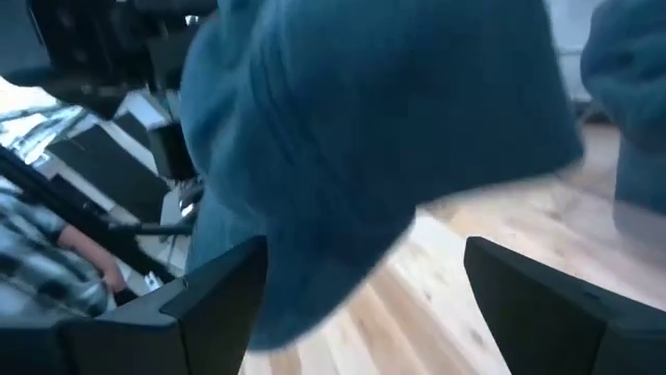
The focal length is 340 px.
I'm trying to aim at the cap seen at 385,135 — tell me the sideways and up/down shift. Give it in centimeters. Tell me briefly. 0.3 cm right and 3.8 cm up should do it.
